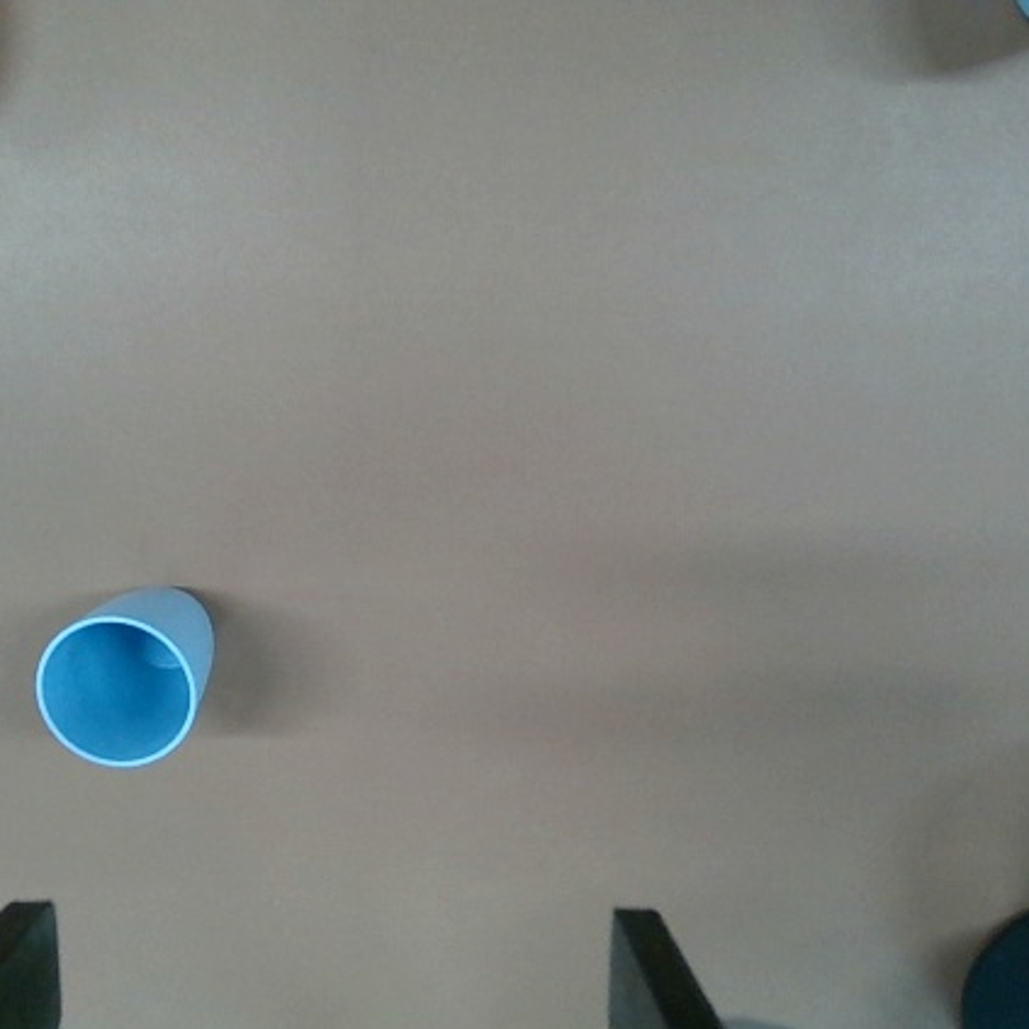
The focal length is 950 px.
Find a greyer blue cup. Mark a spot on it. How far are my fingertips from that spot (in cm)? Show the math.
Where the fingertips would meet: pixel (343, 930), depth ~ 16.4 cm
Greyer blue cup: pixel (120, 679), depth ~ 53.6 cm
Ahead = object depth - fingertip depth = 53.6 - 16.4 = 37.2 cm
Right of the fingertips ~ -15.1 cm
Down from the fingertips ~ -0.7 cm
Distance = sqrt(ahead**2 + right**2 + down**2) = sqrt(37.2**2 + (-15.1)**2 + (-0.7)**2) = 40.2 cm
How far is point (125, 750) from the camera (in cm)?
47.8
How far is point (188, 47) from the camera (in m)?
0.48
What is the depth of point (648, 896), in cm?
60.9
